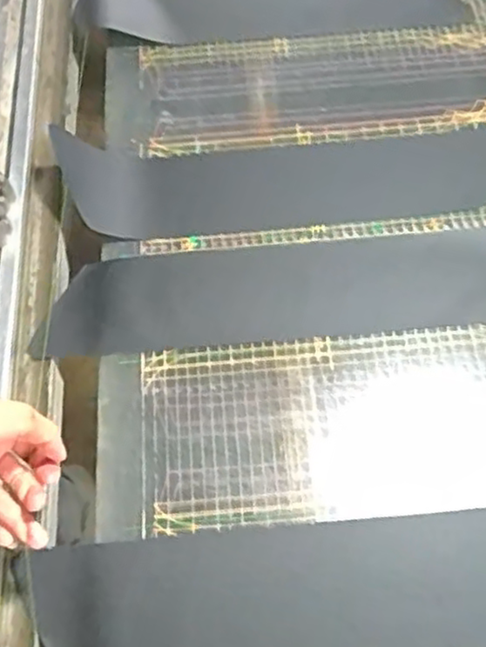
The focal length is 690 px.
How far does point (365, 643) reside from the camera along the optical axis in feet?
1.64

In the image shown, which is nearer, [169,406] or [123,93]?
[169,406]

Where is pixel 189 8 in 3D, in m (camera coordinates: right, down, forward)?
(-0.067, -0.396, 0.875)

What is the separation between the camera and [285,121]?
0.74 metres

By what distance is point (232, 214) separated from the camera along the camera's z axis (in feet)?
2.33

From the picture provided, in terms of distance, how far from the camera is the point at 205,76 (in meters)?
0.78

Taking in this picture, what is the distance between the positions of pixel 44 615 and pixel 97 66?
59.3cm

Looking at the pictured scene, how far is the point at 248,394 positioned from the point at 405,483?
0.15m

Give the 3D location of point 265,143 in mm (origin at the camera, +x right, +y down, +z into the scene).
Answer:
(24, -192, 738)

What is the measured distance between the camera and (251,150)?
735 mm

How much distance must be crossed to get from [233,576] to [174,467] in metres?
0.10

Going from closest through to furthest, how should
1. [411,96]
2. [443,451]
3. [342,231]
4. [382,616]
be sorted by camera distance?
[382,616]
[443,451]
[342,231]
[411,96]

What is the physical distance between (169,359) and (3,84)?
1.270ft

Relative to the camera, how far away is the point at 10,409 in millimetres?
464

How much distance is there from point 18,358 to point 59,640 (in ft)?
0.80

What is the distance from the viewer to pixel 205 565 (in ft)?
1.76

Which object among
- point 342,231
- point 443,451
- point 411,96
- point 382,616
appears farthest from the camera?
point 411,96

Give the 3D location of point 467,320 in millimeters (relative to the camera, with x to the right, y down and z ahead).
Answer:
(206, -2, 627)

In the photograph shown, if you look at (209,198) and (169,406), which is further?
(209,198)

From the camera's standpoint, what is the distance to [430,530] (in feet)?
1.77

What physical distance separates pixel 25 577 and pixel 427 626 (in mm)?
310

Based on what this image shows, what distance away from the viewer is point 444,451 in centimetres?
56.9

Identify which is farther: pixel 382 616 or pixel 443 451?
pixel 443 451
